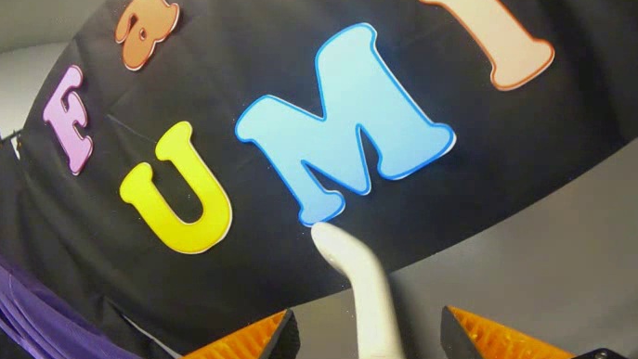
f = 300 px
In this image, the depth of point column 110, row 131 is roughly seventy-one centimetres.
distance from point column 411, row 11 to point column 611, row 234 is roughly fifty-one centimetres
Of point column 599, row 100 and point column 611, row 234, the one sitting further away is point column 599, row 100.
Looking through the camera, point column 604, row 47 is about thirty-three centimetres away.
